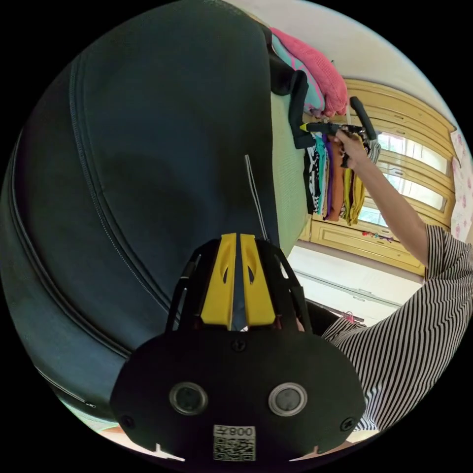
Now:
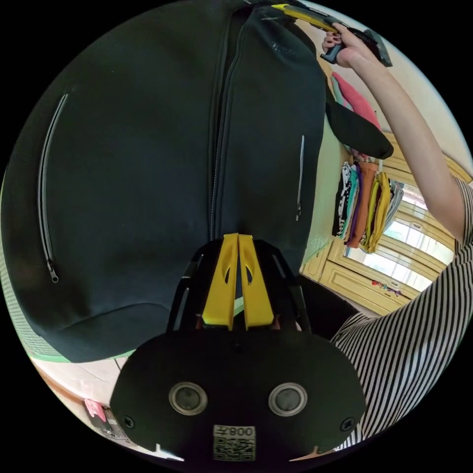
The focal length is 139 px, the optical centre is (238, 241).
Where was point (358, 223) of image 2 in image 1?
[335, 197]
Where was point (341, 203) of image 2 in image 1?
[311, 180]
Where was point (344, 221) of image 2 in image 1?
[318, 197]
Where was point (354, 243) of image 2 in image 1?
[334, 217]
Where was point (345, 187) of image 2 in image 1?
[313, 161]
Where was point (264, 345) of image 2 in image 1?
on the gripper
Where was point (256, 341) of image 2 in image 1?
on the gripper
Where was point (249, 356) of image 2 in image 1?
on the gripper
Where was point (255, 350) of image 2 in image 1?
on the gripper
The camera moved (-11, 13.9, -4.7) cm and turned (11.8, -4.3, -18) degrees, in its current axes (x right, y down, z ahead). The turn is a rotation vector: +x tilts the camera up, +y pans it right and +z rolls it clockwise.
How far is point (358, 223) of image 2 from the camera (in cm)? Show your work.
Same point in image 1: (335, 197)
Lens distortion: too large to triangulate
Depth ≈ 51.6 cm
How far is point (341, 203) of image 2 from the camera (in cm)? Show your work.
Same point in image 1: (311, 180)
Lens distortion: too large to triangulate
Depth ≈ 54.3 cm
